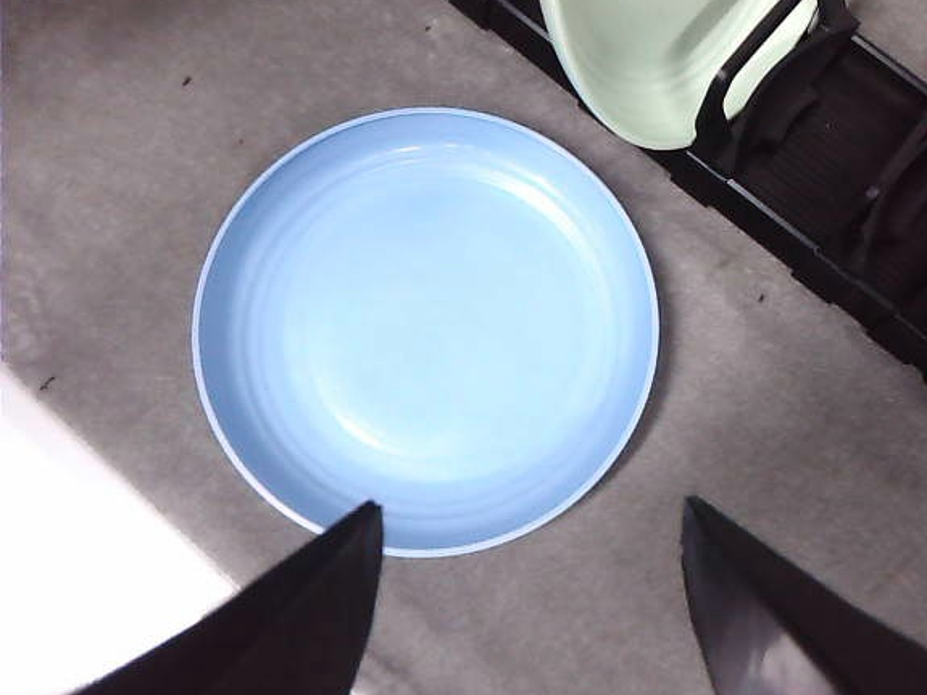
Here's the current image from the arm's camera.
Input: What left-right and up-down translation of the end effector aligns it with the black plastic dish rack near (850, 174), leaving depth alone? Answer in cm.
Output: right by 15.7, up by 2.2
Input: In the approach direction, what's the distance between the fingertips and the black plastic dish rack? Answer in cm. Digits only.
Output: 25.9
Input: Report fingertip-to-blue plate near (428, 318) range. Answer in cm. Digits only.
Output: 22.5
